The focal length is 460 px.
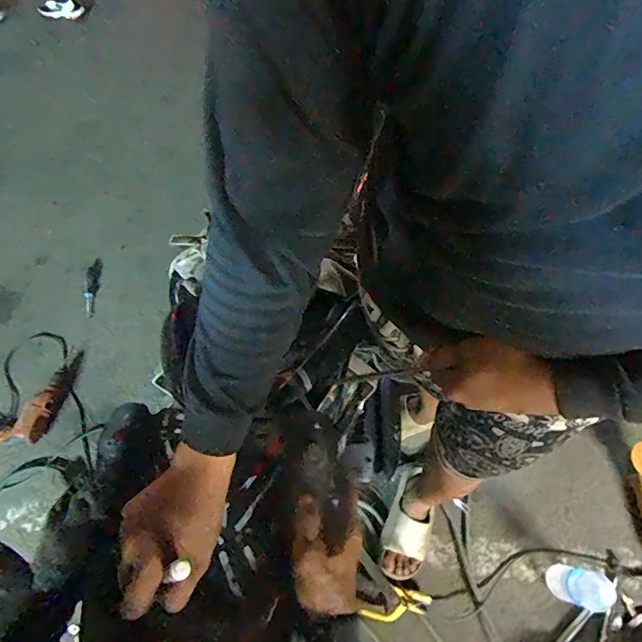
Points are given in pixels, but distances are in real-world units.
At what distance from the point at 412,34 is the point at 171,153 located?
6.864 feet

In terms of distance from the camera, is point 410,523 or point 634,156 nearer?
point 634,156

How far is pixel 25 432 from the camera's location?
1.40 m

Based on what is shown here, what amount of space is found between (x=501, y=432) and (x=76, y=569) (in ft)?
1.64

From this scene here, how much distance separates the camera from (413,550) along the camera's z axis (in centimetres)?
119.1

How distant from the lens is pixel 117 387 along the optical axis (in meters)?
1.54

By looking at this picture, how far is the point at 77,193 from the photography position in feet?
6.10

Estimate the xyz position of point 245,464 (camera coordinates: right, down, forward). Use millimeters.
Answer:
(-85, 162, 516)

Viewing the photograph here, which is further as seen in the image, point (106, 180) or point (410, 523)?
point (106, 180)

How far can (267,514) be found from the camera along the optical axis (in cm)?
49.6

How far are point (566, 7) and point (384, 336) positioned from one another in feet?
1.63

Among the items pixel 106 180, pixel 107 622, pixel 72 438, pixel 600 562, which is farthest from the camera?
pixel 106 180

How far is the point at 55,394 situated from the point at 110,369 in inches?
6.89

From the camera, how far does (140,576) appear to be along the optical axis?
388 millimetres

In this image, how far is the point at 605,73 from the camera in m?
0.16

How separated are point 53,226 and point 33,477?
37.57 inches

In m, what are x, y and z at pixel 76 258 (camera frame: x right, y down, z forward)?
(-0.930, -0.239, 1.744)

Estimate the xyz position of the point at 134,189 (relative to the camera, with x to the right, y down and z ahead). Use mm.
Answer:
(-801, -563, 1966)

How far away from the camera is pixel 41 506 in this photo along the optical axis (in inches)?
54.12

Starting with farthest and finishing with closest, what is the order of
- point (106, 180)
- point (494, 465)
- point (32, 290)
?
1. point (106, 180)
2. point (32, 290)
3. point (494, 465)

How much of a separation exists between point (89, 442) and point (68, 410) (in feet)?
0.41

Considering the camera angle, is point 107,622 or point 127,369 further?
point 127,369

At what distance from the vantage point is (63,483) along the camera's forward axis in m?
1.40
